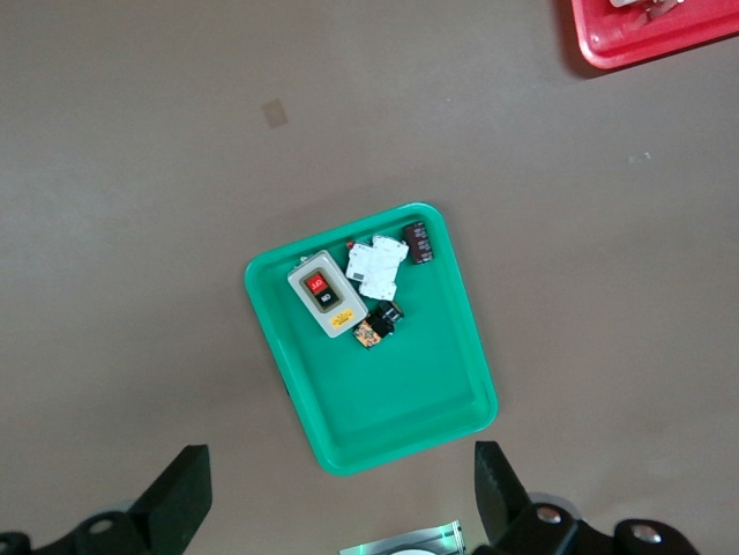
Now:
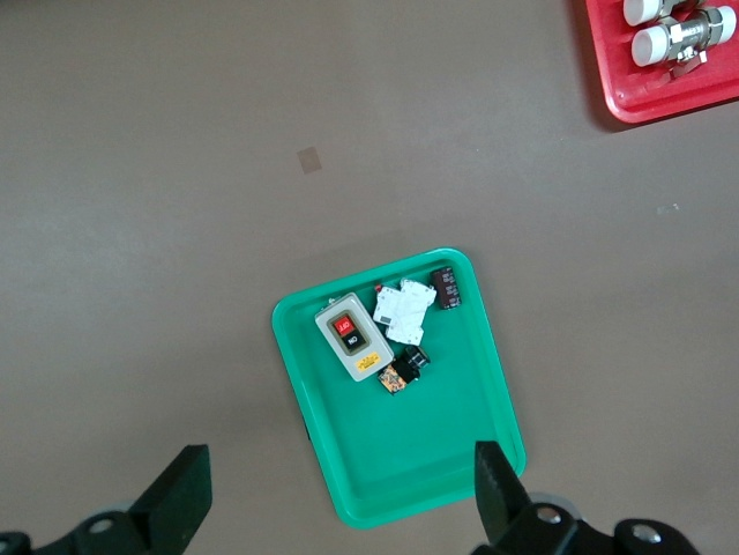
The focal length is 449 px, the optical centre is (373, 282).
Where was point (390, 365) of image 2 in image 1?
[365, 321]
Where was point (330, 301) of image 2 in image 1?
[302, 259]
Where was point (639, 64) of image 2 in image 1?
[615, 4]
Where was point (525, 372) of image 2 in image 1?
[498, 324]
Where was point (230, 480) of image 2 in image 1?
[213, 435]
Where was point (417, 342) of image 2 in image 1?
[390, 298]
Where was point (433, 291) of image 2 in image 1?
[405, 247]
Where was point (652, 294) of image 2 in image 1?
[622, 244]
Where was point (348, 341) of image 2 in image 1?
[321, 299]
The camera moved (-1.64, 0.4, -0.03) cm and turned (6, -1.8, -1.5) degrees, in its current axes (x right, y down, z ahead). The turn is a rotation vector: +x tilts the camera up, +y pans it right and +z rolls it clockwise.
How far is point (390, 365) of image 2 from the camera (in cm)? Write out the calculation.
Same point in image 1: (365, 321)
Lens distortion: small
With the camera's turn undone = (365, 321) rotated by (-6, 1.8, 1.5) degrees = (377, 369)
Shift in x = 377 - 390 = -13 px
Pixels from centre = 377 - 373 = 4 px
Depth = (focal length * move right - pixels from centre * move ahead) / shift = (449 * (-1.64) - 4 * (-0.03)) / (-13) = (-736.36 - (-0.12)) / (-13) = -736.24 / (-13) = 56.6 cm
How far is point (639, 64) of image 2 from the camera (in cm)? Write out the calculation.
Same point in image 1: (615, 4)
Lens distortion: small
With the camera's turn undone = (615, 4) rotated by (-6, 1.8, 1.5) degrees = (626, 67)
Shift in x = 626 - 639 = -13 px
Pixels from centre = 626 - 373 = 253 px
Depth = (focal length * move right - pixels from centre * move ahead) / shift = (449 * (-1.64) - 253 * (-0.03)) / (-13) = (-736.36 - (-7.59)) / (-13) = -728.77 / (-13) = 56.1 cm
